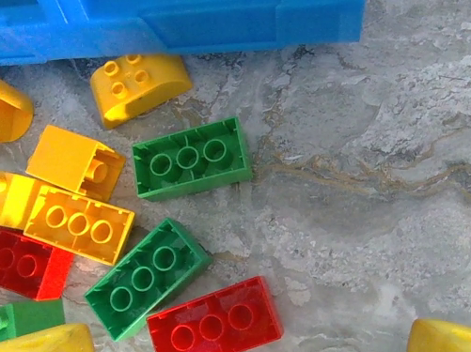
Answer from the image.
From the camera's view, which side of the yellow brick at (x=73, y=162) should you push, right or left, to slide it away from the larger green brick at (x=205, y=158)?
right
If the image were rotated 180 degrees in its own plane, which side of the yellow brick at (x=73, y=162) would the larger green brick at (x=205, y=158) be on, left or right?
left
